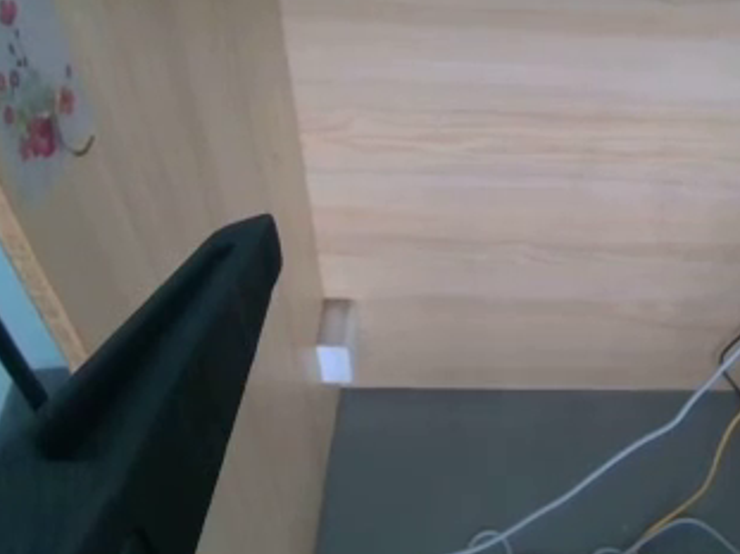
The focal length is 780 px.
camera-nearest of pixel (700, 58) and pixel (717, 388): pixel (700, 58)
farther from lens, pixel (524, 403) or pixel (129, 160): pixel (524, 403)
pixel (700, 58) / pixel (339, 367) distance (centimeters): 54.7
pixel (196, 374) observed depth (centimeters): 10.5
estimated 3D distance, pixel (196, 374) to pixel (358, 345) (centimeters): 94.5
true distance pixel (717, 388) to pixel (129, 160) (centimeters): 90.9
